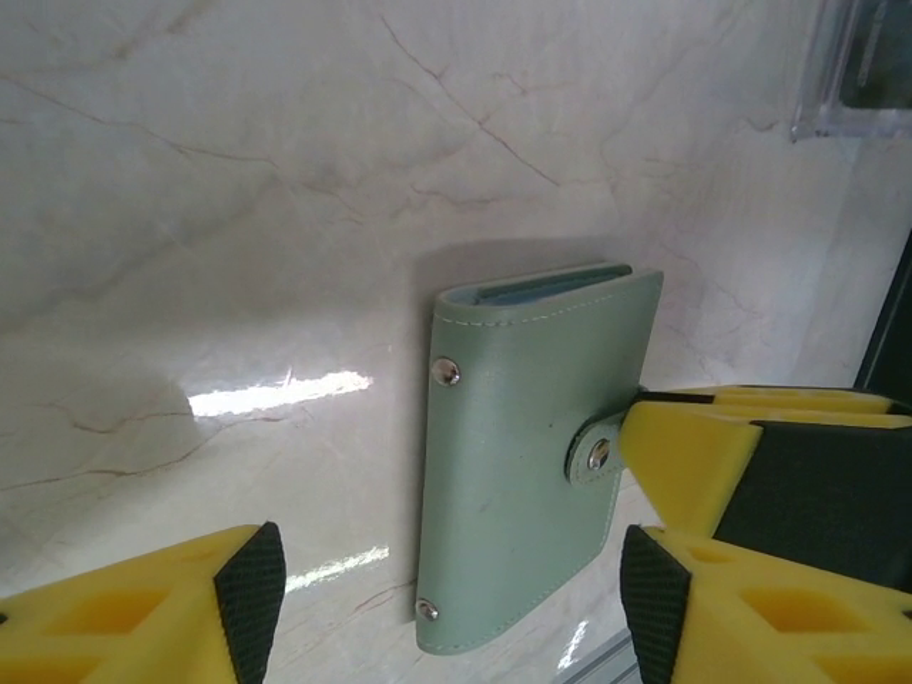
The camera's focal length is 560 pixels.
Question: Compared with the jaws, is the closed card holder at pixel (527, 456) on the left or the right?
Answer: Right.

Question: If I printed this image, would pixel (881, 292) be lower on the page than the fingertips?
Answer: No.

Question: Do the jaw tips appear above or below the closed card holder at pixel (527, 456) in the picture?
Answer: Below.

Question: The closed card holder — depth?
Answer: 6 inches.

